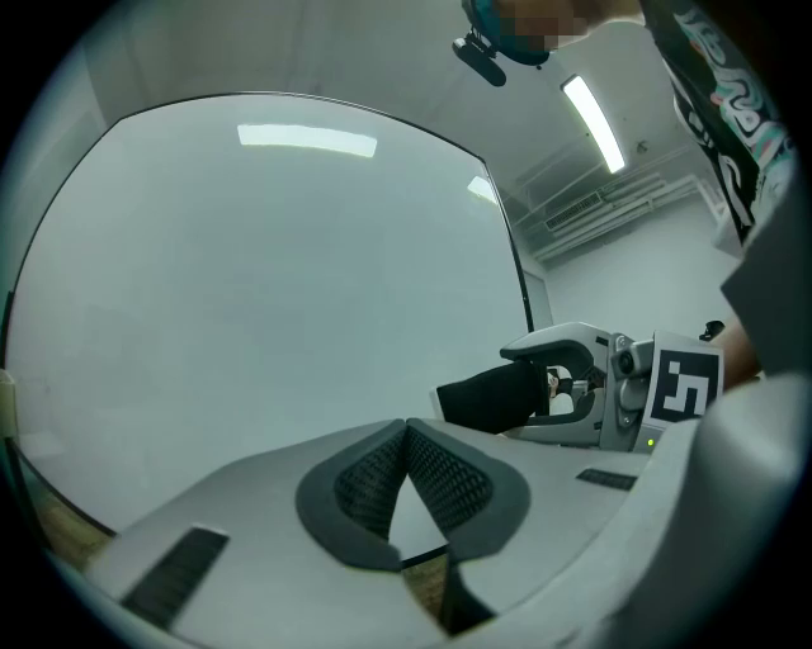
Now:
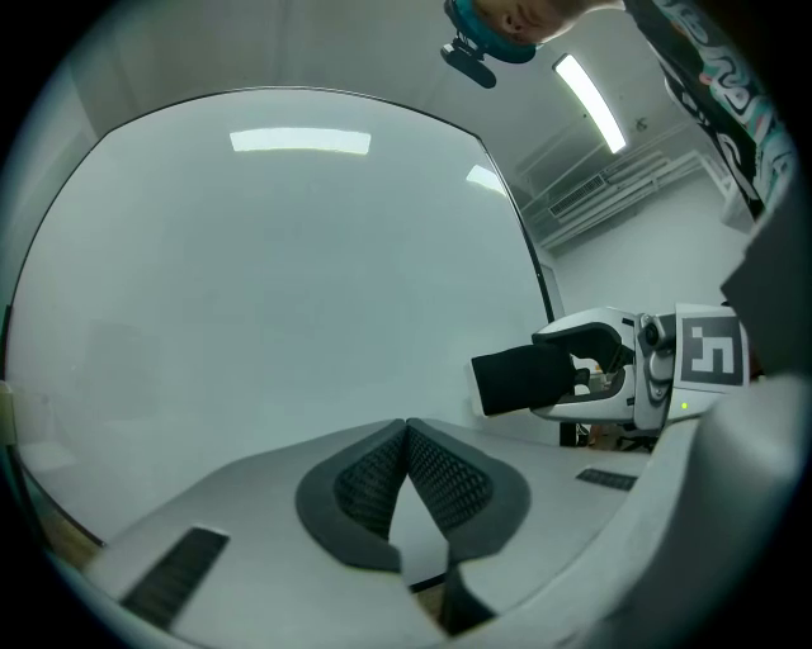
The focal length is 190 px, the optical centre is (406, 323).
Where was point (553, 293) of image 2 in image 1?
[540, 306]
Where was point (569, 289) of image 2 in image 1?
[558, 301]
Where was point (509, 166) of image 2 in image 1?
[509, 179]
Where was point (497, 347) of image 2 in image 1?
[483, 361]
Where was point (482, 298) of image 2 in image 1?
[473, 320]
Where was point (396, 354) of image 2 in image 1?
[403, 364]
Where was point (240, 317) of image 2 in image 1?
[278, 330]
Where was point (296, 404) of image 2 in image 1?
[325, 403]
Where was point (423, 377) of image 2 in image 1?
[423, 383]
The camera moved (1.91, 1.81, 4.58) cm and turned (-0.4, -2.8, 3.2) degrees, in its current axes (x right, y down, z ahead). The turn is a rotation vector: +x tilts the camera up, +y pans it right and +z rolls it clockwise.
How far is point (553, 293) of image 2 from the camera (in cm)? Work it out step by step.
Match in image 1: (540, 306)
Lens distortion: too large to triangulate
Depth: about 254.1 cm
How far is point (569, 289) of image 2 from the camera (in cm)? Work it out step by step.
Match in image 1: (558, 301)
Lens distortion: too large to triangulate
Depth: about 255.0 cm
